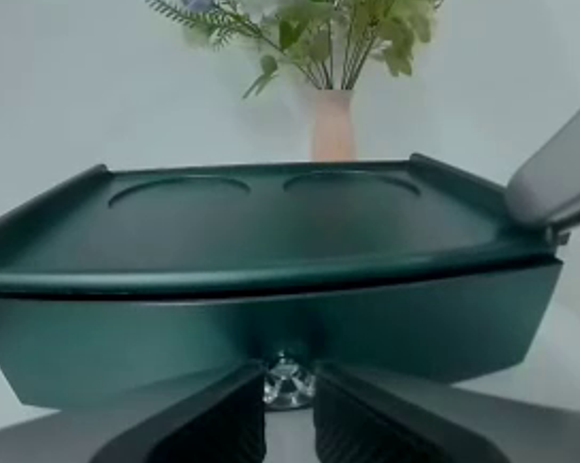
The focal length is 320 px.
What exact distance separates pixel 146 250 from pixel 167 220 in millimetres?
24

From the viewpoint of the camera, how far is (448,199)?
0.535ft

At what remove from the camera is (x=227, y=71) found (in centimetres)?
39.1

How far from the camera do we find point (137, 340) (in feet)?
0.372

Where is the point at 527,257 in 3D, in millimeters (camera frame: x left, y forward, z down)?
(-106, 127, 13)

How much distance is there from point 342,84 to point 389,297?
29.1 centimetres

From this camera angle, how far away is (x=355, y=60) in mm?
328

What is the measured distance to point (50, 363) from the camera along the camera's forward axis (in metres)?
0.114

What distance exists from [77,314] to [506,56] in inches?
24.52

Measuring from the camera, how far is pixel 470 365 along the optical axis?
0.458 ft

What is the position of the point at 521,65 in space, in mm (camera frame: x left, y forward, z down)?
(-391, 434, -271)

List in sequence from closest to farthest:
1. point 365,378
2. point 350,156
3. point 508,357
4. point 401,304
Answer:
point 365,378
point 401,304
point 508,357
point 350,156

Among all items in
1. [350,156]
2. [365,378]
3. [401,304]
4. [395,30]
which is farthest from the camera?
[350,156]

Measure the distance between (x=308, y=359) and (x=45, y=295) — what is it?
0.348 feet

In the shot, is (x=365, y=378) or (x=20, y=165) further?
(x=20, y=165)

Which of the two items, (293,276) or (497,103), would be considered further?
(497,103)

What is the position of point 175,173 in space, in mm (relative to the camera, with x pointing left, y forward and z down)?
(78, 210, -39)

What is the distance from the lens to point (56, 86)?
1.189ft

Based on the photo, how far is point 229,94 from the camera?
0.404 meters

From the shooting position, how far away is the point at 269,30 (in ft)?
0.902

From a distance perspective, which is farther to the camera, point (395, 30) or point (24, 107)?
point (24, 107)

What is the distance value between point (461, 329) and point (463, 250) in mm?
35

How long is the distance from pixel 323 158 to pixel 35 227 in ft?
0.944
